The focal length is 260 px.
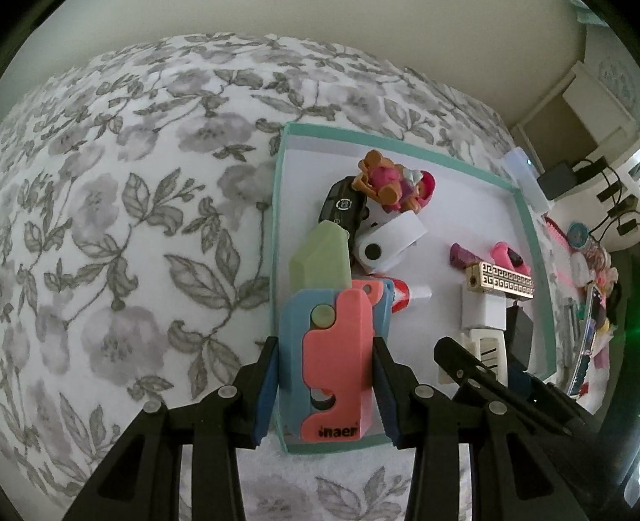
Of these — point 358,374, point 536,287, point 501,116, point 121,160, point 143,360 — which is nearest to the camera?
point 358,374

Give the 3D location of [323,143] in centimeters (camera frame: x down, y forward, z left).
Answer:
(-10.3, 20.8, -0.3)

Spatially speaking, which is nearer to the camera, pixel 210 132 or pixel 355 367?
pixel 355 367

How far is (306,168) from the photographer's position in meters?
0.207

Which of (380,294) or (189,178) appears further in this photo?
(189,178)

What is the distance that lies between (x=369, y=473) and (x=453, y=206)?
0.834ft

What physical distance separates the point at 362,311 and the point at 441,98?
41.3cm

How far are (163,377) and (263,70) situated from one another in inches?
13.35

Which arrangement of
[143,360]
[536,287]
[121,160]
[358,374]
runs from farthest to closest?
[536,287] > [121,160] > [143,360] > [358,374]

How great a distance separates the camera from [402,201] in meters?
0.167

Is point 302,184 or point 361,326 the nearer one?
point 361,326

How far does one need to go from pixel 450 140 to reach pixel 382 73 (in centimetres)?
15.3

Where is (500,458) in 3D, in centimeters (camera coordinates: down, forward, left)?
(5.2, 4.0, -4.9)

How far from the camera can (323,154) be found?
0.710 feet

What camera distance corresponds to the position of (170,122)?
20.0 cm

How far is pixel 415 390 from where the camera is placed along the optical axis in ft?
0.240

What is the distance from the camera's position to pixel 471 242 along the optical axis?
0.737ft

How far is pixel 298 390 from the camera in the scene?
95mm

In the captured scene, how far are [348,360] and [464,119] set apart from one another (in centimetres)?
42.2

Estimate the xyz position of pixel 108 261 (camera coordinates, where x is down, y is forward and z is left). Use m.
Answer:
(-0.003, 0.147, 0.163)

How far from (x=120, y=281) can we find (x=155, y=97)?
0.733ft

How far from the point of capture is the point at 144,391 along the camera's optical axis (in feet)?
0.411

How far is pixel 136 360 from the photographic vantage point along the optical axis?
13.1cm
